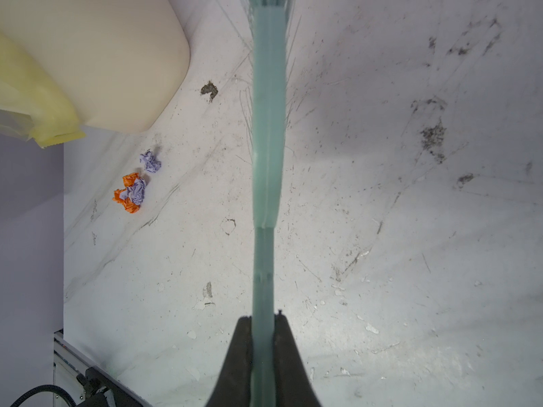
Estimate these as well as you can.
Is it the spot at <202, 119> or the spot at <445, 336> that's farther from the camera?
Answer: The spot at <202, 119>
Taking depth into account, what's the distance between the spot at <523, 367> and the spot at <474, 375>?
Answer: 2.7cm
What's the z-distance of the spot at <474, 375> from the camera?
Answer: 16.9cm
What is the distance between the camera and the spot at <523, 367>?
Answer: 15.8cm
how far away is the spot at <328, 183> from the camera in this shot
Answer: 21.9cm
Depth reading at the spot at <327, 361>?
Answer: 22.0cm
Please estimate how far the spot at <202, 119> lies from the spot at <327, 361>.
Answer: 29.6cm
